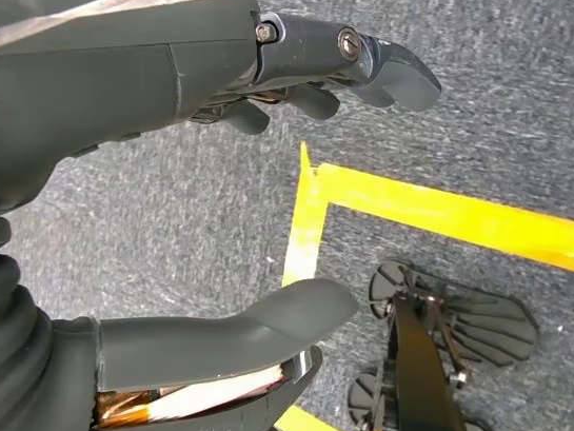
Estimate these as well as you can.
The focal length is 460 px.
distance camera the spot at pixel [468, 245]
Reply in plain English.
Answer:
Maybe 54.0cm.
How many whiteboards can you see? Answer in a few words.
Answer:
None at all.
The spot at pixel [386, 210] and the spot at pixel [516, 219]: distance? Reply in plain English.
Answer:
Straight line: 15.9cm.
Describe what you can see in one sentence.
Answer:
My dark robotic hand is open above a grey carpet marked with yellow tape, with black mechanical feet standing at the lower right.
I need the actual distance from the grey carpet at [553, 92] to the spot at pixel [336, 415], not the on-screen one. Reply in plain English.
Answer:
Around 53.0cm, point to point.
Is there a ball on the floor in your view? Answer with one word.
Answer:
No
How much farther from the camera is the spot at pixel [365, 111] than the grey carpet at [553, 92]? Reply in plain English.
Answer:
Estimated 12.4cm.
